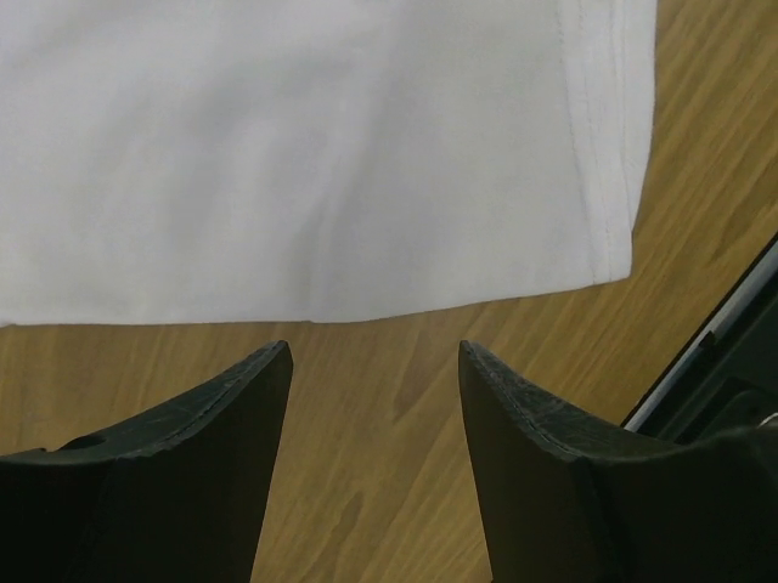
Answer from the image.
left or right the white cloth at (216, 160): left
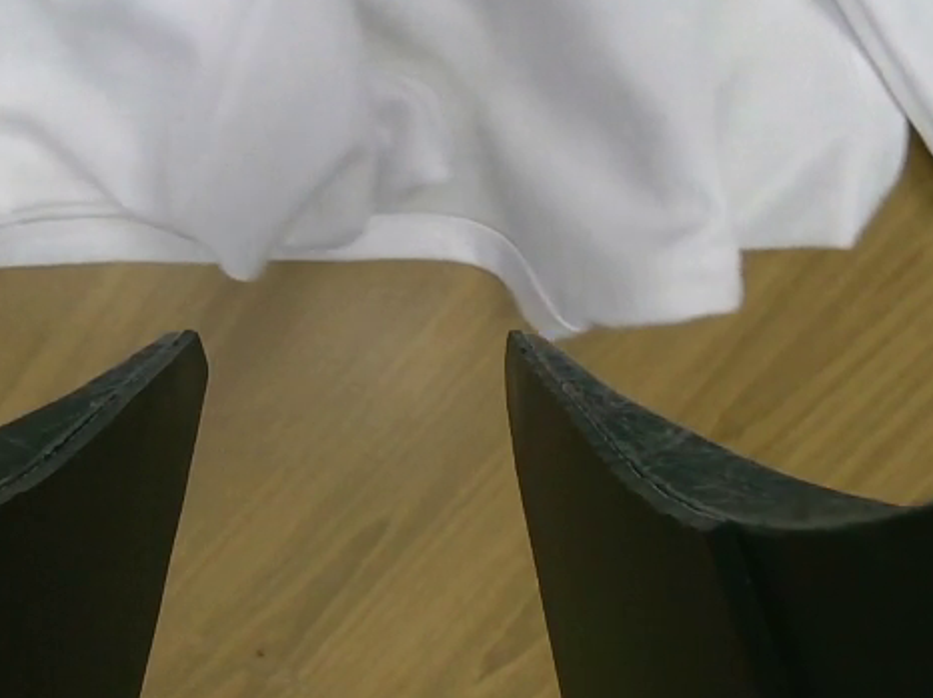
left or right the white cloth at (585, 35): right
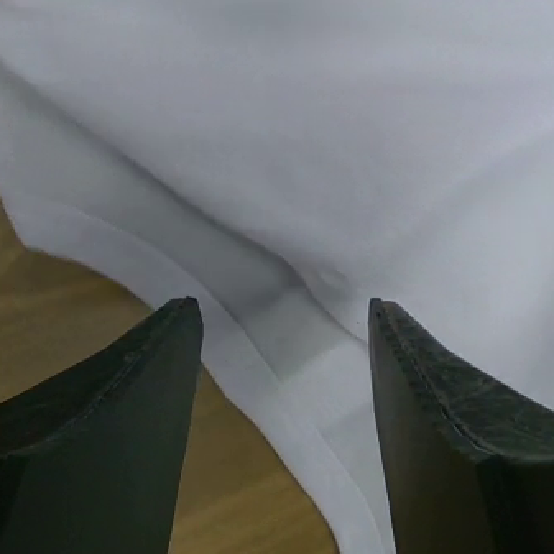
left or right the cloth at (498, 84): right
